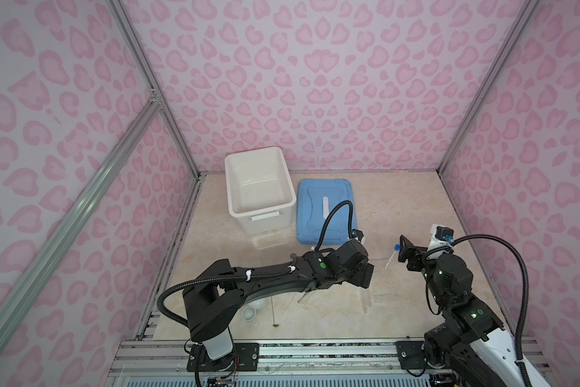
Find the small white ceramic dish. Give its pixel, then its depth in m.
(249, 313), 0.822 m
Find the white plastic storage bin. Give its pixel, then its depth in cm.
(260, 192), 115.4 cm
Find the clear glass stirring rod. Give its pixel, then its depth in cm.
(292, 297), 86.3 cm
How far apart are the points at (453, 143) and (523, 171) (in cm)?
34.7
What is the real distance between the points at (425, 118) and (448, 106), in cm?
9.2
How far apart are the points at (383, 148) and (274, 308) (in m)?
0.81
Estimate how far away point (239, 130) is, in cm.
109.1
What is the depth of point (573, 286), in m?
0.67
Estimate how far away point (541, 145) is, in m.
0.75
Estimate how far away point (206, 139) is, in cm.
111.5
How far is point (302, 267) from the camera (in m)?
0.56
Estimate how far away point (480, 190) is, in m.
1.02
